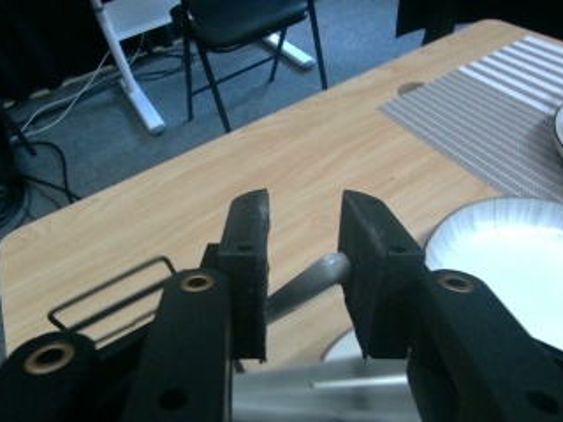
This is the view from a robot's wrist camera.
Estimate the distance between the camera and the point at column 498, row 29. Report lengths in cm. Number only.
61.9
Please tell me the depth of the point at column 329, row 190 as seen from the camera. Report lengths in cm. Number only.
42.1
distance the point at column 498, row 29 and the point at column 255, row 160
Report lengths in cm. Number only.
46.9
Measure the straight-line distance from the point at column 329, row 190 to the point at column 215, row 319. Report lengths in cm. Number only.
36.6
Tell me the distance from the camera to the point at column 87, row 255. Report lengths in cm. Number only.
39.3
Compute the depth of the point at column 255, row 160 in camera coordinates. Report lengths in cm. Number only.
46.7
